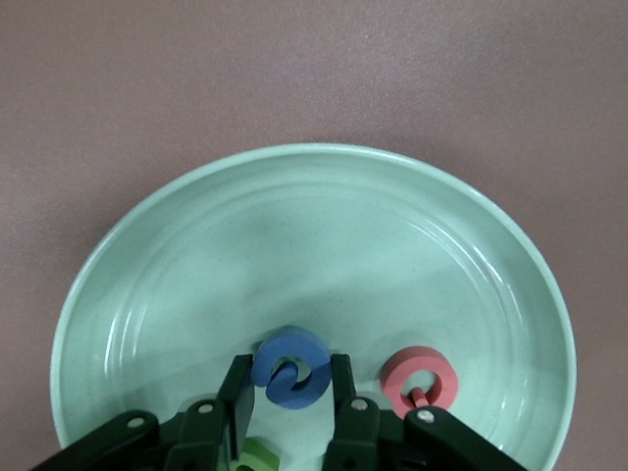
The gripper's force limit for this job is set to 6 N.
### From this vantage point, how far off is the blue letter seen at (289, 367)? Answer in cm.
14.8 centimeters

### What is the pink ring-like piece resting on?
It is resting on the pale green plate.

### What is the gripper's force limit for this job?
6 N

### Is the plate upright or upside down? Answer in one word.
Upright

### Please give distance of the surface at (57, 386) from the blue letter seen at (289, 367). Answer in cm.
8.6 centimeters

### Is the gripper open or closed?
Open, at least partly

